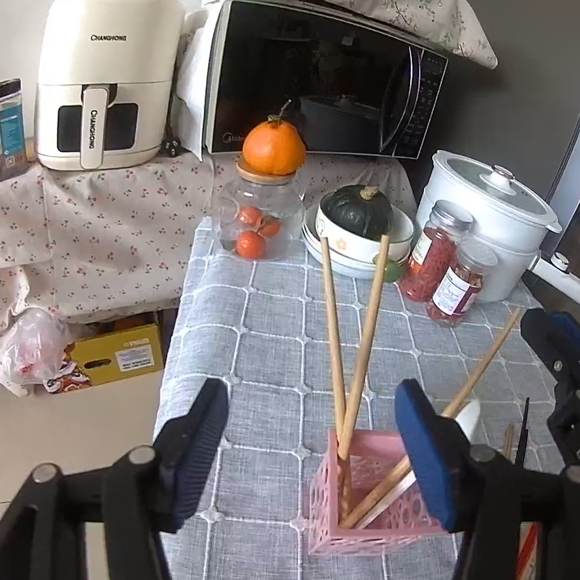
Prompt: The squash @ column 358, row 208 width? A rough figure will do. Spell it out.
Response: one hundred four millimetres

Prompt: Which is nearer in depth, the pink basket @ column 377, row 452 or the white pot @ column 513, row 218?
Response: the pink basket

